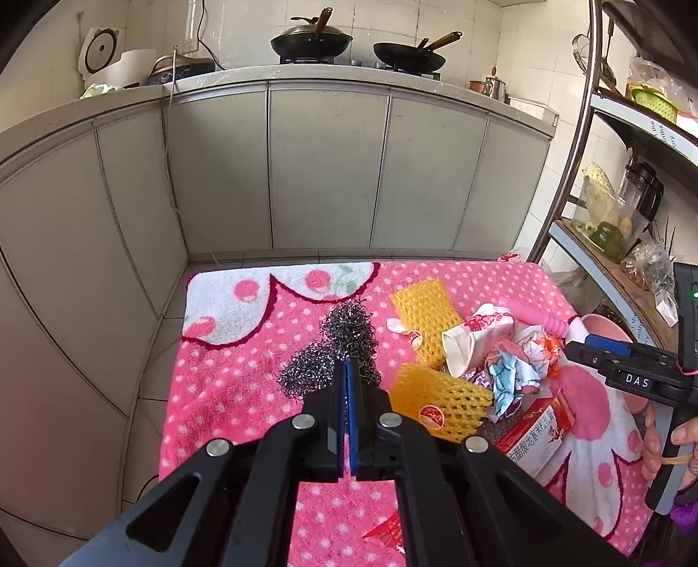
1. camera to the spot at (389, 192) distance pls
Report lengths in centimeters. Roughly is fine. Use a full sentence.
The camera sees the spot at (389, 192) at a depth of 99 cm.
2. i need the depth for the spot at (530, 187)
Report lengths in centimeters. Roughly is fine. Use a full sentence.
Seen from the camera, the spot at (530, 187) lies at a depth of 102 cm.
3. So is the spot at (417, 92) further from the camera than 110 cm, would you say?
No
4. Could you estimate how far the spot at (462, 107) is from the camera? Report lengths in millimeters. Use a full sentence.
The spot at (462, 107) appears at a camera distance of 786 mm.
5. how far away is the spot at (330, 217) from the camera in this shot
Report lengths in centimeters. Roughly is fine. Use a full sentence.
Measured from the camera, the spot at (330, 217) is 104 cm away.
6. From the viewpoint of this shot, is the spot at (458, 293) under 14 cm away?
No
